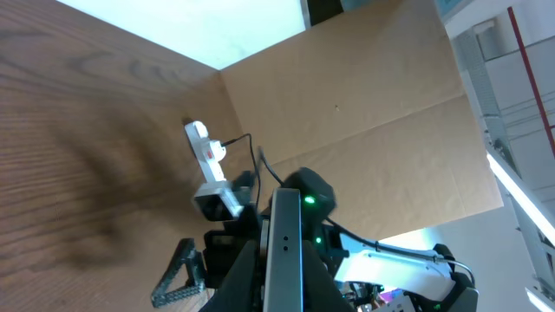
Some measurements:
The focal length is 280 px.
At what distance from the camera does the spot at (247,215) appear? [centimetres] Roughly is fine.
32 centimeters

Find the depth of the spot at (227,162). [centimetres] Roughly is fine.
85 centimeters

which is nearer, the spot at (485,136) or the spot at (356,53)
the spot at (356,53)

Is the spot at (217,46) farther from the camera than the spot at (514,194)? True or false?
false

What distance is the spot at (19,209) from the camera at? [centimetres] Roughly is fine.
28 centimeters

what is distance between the spot at (247,215) and the spot at (227,162)
[centimetres] Roughly is fine.
54 centimeters

